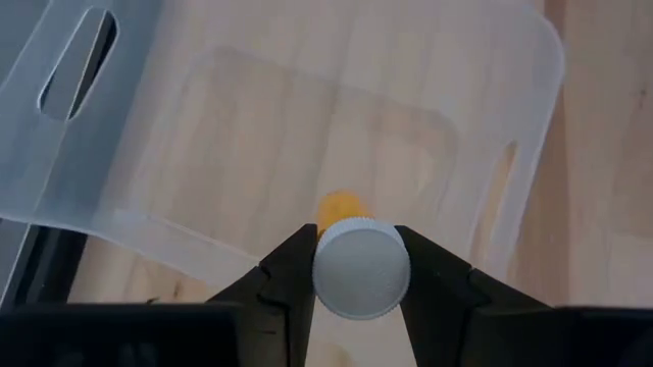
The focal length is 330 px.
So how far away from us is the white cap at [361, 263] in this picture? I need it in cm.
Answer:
8.5
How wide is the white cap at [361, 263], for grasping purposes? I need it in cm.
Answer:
2.5
